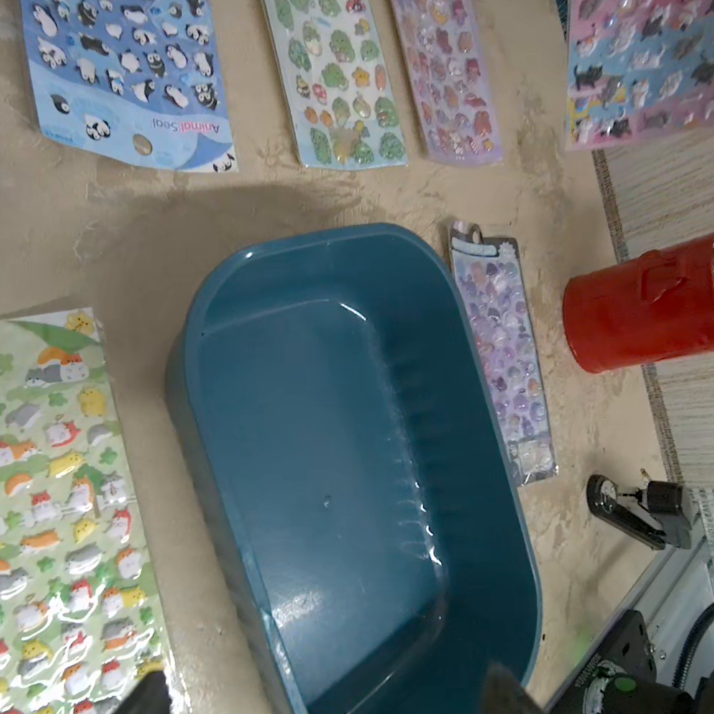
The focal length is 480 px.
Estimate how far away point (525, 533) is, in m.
0.274
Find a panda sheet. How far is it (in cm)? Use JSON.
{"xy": [119, 58], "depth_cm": 23.4}
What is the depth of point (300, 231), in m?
0.287
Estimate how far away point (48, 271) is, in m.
0.210
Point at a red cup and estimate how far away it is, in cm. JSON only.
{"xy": [642, 313], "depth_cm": 40.0}
